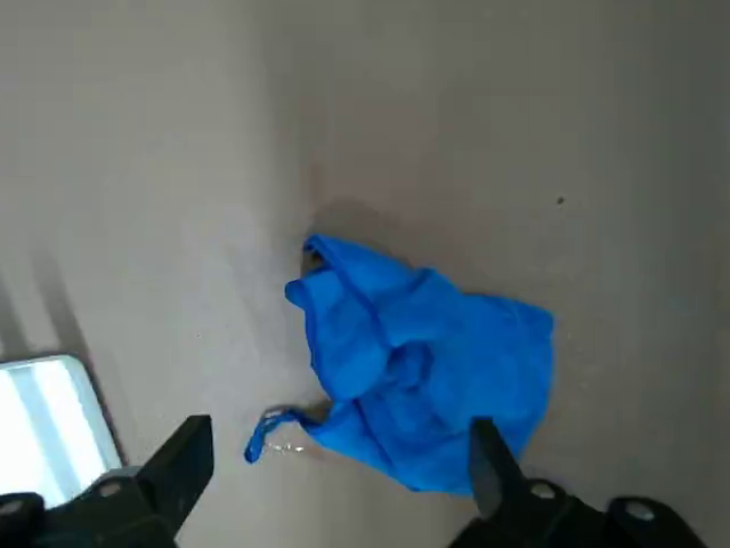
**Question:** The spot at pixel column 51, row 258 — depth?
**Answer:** approximately 24.7 cm

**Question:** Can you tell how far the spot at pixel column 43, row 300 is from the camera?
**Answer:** approximately 25.4 cm

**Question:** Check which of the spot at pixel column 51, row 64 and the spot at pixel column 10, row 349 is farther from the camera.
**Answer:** the spot at pixel column 10, row 349

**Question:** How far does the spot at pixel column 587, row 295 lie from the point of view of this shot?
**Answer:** approximately 25.5 cm

